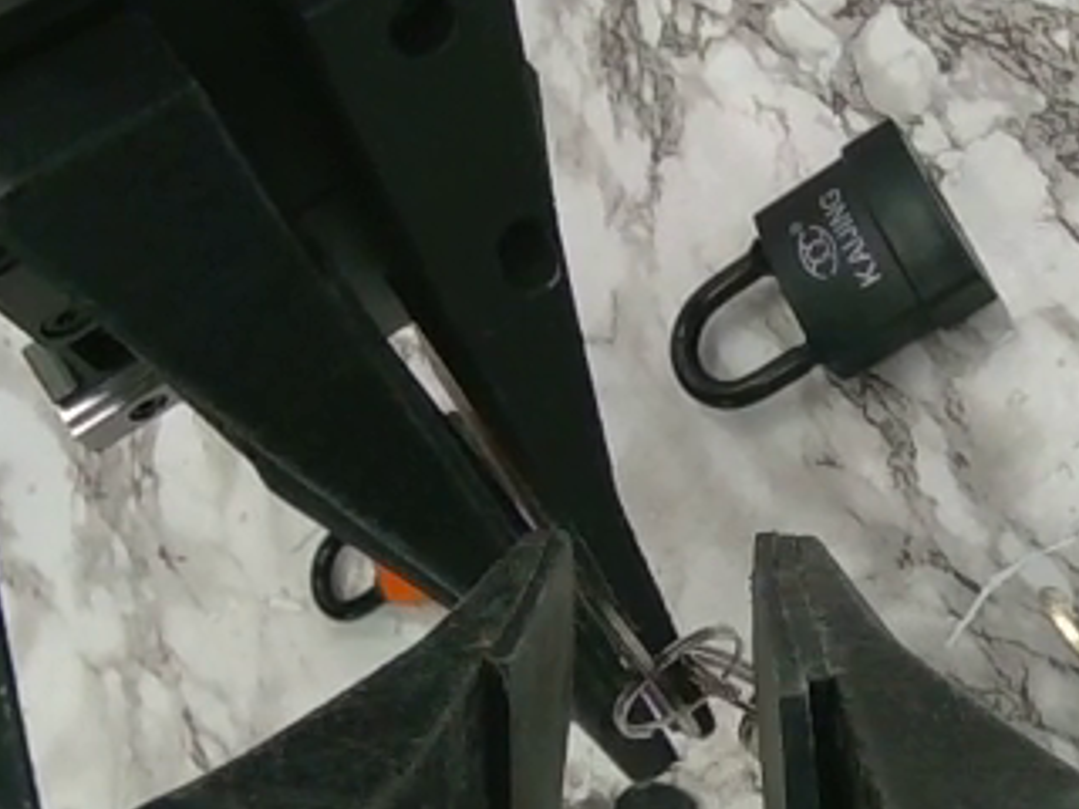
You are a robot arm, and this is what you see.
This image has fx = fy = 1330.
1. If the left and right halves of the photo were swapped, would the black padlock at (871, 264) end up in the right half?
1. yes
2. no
2. no
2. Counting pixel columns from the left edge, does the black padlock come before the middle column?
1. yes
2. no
2. no
